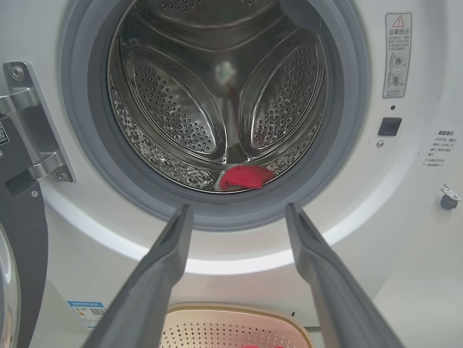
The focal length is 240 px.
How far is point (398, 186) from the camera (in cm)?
27.7
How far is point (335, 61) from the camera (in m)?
0.223
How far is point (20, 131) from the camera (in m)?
0.217
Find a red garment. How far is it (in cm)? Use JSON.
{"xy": [248, 177], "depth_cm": 35.3}
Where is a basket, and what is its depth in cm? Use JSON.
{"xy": [203, 325], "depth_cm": 40.9}
